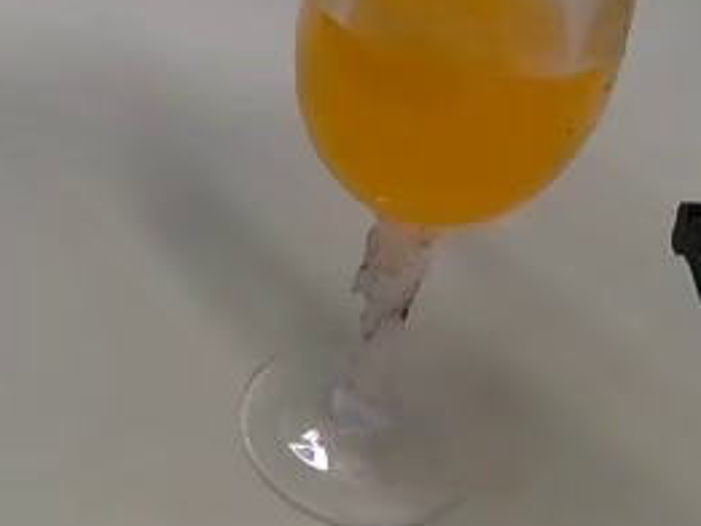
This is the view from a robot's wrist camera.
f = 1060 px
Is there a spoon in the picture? No, there is no spoon in view.
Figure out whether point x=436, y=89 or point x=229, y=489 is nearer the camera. point x=436, y=89
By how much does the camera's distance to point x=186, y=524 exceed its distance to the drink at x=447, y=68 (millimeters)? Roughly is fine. 61 mm
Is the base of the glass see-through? Yes, the base is clear.
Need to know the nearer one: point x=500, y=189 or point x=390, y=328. point x=500, y=189
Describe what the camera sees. A stemmed glass partly filled with an orange liquid is in view against a plain, pale grey surface. Something whitish and ragged with dark specks is around its stem. A small part of a dark object shows at the right edge.
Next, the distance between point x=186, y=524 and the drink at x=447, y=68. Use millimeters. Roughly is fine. 137 mm
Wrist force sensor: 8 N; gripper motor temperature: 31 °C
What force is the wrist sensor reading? The wrist force sensor reads 8 N.
